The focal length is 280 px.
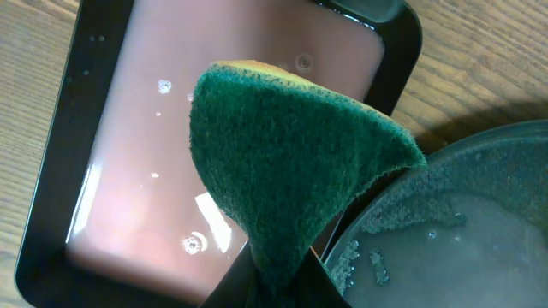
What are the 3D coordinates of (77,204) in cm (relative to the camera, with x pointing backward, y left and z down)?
(-21.2, 15.3, 3.9)

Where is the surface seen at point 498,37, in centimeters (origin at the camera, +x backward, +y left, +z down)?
(-20.4, -16.5, -8.7)

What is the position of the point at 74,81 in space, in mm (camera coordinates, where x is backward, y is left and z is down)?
(-163, 120, -43)

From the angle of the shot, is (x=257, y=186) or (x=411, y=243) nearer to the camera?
(x=257, y=186)

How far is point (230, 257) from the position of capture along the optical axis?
0.758 feet

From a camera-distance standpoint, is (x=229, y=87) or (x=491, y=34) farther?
(x=491, y=34)

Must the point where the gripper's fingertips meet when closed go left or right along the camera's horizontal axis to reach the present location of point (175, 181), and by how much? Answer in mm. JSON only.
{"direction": "left", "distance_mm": 77}

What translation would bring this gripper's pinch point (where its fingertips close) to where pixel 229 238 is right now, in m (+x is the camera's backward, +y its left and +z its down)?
(-0.132, 0.037, 0.035)

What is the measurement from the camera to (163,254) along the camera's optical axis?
22.7 cm

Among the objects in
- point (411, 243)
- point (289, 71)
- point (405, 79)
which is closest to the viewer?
point (405, 79)

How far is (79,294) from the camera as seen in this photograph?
0.703ft

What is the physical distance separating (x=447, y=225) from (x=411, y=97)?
0.113 meters

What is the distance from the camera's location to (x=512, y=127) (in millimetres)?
217

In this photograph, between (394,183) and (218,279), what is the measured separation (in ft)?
0.541

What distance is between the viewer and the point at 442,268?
241 mm

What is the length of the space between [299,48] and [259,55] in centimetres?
2.9

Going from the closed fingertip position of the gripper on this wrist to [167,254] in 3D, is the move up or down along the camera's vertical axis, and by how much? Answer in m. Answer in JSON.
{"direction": "down", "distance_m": 0.049}

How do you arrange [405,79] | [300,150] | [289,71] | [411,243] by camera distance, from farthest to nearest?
[411,243]
[289,71]
[405,79]
[300,150]

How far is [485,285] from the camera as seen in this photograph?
0.808 ft

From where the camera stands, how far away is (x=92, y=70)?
0.565ft

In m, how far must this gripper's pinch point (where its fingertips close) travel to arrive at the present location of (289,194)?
0.034

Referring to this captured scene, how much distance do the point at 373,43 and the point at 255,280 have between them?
0.185 metres

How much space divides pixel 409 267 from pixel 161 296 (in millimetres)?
215

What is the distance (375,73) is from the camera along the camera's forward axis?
203 millimetres

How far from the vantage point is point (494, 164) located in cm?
22.2

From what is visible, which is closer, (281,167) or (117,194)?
(281,167)

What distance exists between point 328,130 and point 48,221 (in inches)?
8.44
